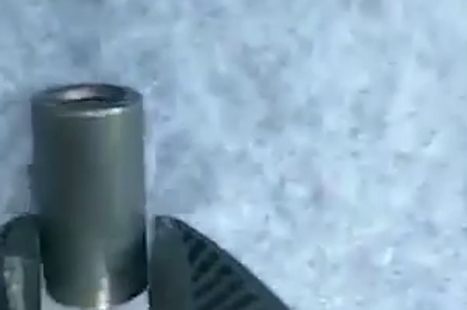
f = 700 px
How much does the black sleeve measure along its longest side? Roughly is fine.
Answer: 4 centimeters
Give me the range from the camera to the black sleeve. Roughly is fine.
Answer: 11 centimeters
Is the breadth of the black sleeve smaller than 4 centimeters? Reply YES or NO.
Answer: YES
